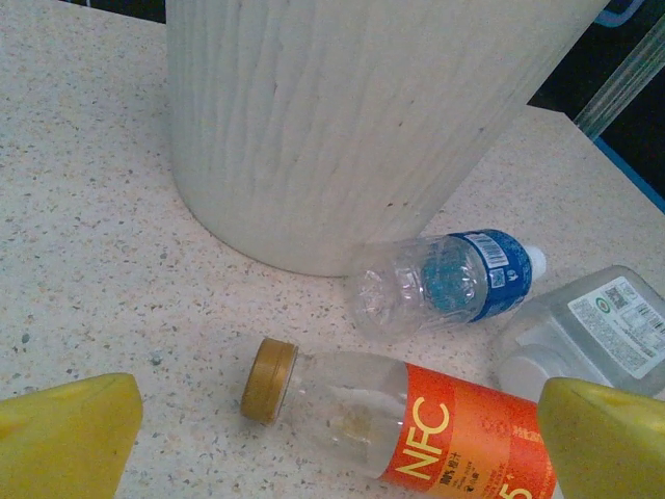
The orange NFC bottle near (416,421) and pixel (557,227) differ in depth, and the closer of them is the orange NFC bottle near (416,421).
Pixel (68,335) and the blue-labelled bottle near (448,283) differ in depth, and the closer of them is pixel (68,335).
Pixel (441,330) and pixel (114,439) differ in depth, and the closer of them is pixel (114,439).
